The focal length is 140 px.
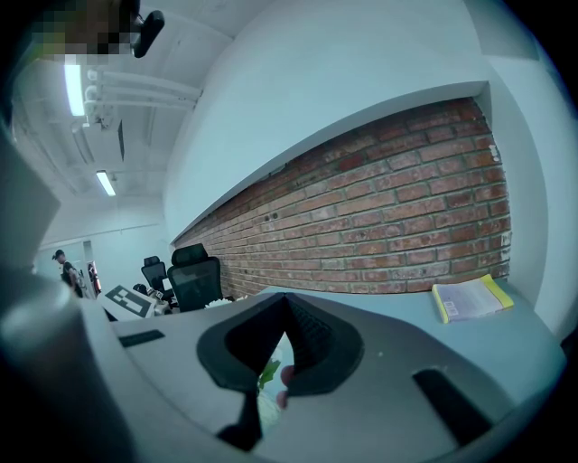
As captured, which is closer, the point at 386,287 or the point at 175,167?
the point at 386,287

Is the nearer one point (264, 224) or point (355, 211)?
point (355, 211)

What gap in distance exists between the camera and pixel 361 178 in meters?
0.475

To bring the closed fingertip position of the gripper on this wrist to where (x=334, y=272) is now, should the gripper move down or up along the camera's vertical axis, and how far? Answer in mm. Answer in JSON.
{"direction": "down", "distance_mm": 159}

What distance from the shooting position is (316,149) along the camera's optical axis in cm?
56.3

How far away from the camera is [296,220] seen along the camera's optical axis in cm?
68.9

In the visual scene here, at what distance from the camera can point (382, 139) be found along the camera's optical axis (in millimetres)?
396

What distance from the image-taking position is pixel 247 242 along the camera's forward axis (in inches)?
38.49

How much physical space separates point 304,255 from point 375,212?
0.387 metres

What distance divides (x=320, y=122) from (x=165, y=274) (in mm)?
3428

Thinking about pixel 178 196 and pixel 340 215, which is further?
pixel 178 196

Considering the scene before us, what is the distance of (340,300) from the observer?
534 mm

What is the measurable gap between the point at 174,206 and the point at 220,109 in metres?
2.045

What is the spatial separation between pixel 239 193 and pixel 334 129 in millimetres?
756

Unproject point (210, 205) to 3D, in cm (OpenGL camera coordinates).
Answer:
(-61.2, 17.2, -100.1)

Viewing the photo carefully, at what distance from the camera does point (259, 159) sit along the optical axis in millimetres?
598

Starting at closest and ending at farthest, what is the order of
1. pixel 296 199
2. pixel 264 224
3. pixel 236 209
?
1. pixel 296 199
2. pixel 264 224
3. pixel 236 209

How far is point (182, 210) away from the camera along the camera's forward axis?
5.325ft

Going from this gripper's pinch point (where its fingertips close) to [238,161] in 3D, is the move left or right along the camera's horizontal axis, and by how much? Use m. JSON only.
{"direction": "left", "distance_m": 0.264}

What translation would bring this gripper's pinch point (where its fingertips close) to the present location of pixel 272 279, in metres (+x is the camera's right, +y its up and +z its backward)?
(-0.095, -0.299, -0.766)

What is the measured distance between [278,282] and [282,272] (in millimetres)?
90

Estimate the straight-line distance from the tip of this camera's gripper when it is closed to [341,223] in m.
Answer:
0.509

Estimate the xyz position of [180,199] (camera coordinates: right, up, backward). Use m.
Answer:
(-1.580, 0.409, -1.686)

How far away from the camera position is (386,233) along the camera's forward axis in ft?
1.468

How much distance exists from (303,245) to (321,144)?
488 millimetres

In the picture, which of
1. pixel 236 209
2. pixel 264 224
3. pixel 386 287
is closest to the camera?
pixel 386 287

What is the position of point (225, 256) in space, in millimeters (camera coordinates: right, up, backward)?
(-609, -286, -1253)
